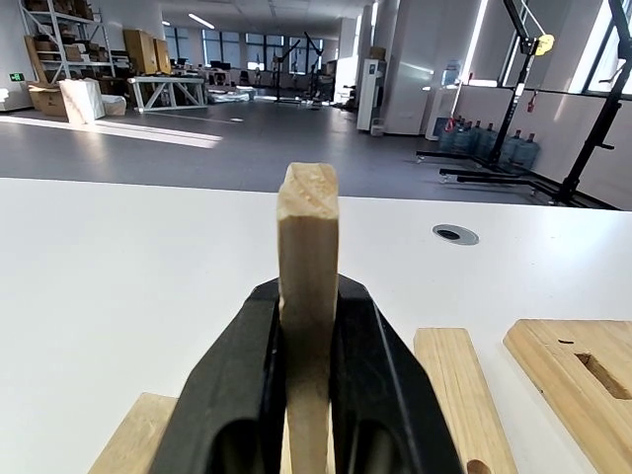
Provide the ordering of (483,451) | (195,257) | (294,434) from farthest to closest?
(195,257) → (483,451) → (294,434)

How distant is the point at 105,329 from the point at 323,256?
0.235 metres

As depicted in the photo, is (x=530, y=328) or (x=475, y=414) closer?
(x=475, y=414)

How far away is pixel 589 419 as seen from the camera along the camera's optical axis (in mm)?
167

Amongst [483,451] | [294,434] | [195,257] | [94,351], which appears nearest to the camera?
[294,434]

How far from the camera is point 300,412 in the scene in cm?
8.0

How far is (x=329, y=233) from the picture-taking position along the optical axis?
6.1 centimetres

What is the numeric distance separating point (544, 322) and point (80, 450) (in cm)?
30.6

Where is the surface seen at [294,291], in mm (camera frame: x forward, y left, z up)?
(65, 5, -7)

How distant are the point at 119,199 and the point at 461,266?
46.1 centimetres

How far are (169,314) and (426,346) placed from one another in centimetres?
19.9

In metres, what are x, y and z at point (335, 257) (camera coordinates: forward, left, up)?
(0.063, -0.004, 0.000)

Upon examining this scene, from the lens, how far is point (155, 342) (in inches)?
8.63

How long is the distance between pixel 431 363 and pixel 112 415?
0.639 feet

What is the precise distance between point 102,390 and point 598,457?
0.286m

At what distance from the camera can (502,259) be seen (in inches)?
14.09

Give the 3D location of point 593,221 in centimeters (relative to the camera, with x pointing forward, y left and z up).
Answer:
(47.9, -44.6, 5.9)

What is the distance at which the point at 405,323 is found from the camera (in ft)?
0.827

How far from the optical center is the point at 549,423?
185 mm

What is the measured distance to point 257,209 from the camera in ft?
1.412

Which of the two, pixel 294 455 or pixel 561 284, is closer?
pixel 294 455

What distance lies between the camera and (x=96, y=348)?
211 mm

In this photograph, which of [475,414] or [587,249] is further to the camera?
[587,249]
